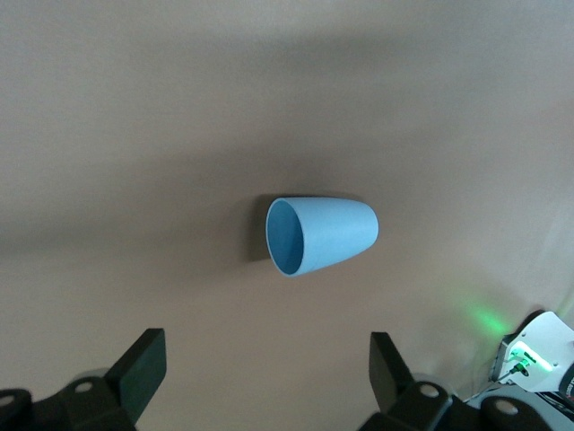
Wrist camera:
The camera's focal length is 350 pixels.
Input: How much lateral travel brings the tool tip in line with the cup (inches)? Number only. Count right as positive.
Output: 1.5
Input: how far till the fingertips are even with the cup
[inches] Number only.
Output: 6.3
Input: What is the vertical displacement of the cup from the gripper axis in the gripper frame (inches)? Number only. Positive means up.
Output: 1.3
